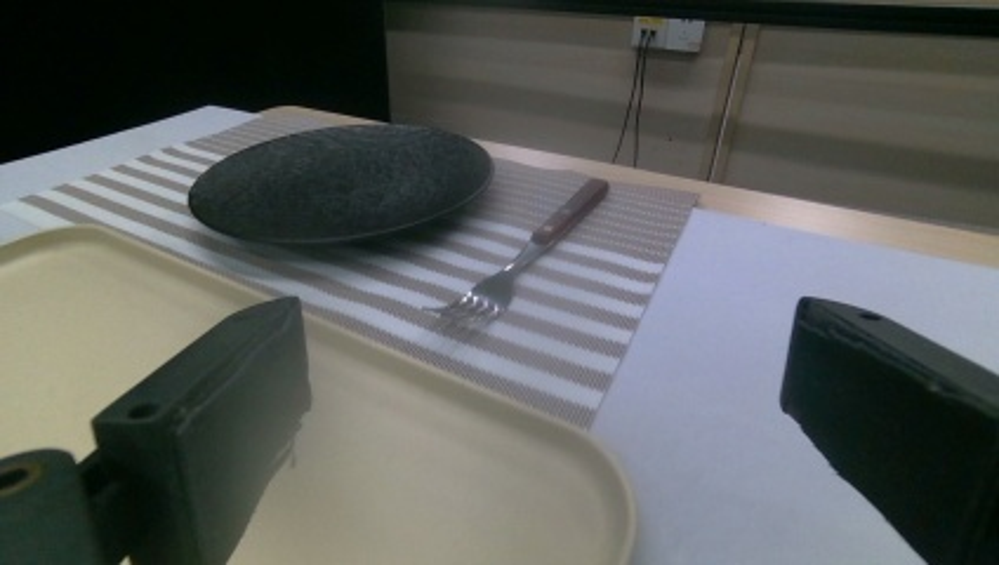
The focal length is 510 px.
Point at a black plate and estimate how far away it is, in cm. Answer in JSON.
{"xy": [345, 182], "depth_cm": 38.5}
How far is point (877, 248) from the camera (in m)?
0.313
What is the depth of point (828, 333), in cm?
7.5
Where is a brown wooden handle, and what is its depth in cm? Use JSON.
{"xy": [587, 196], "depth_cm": 35.4}
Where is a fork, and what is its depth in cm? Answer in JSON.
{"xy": [479, 304], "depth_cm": 26.9}
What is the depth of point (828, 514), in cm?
17.0
